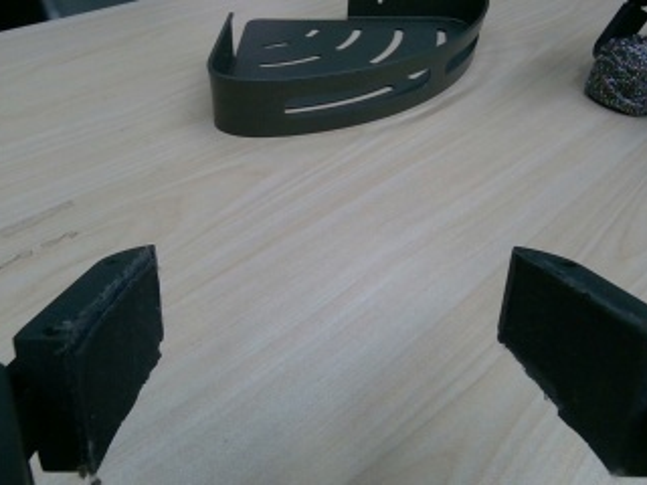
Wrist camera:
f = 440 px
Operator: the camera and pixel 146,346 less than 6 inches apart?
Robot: Yes.
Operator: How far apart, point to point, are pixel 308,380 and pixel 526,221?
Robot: 6 inches.
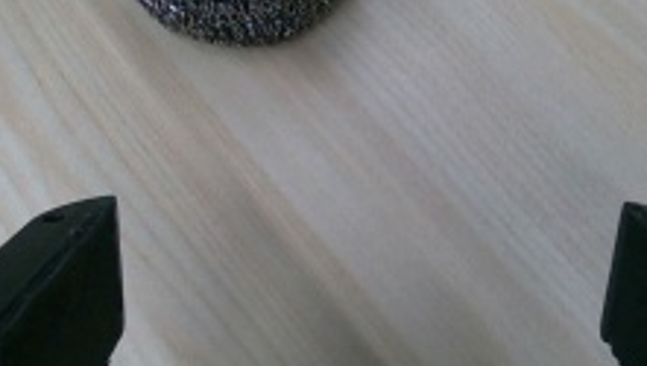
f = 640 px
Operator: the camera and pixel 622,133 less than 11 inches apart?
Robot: Yes.
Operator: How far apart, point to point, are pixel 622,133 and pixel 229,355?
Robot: 4 inches.
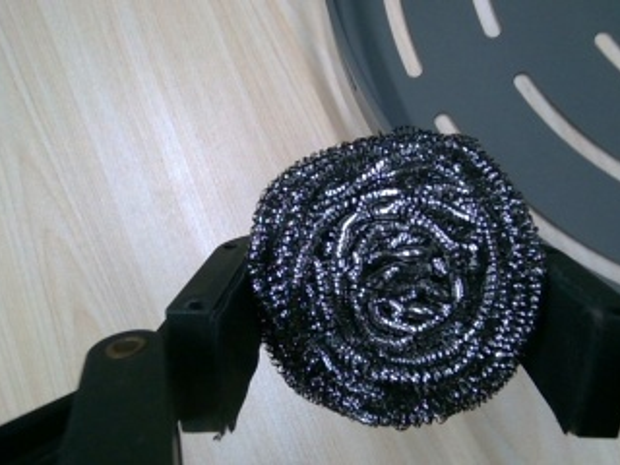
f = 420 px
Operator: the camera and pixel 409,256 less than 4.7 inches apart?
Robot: Yes.
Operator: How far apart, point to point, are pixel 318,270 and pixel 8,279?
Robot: 9 inches.
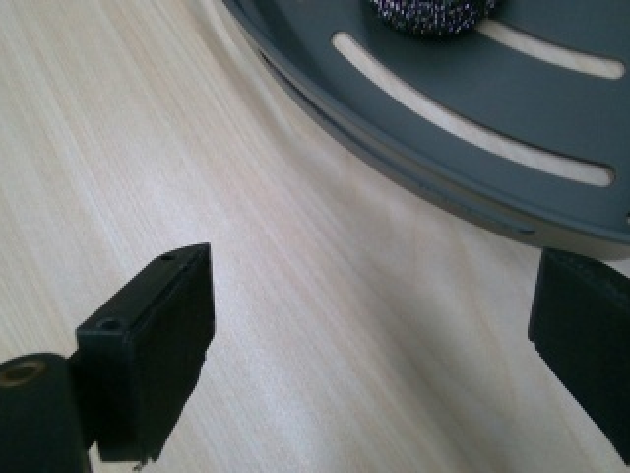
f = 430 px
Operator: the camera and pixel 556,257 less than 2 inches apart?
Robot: No.
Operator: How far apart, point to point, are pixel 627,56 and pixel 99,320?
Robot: 7 inches.
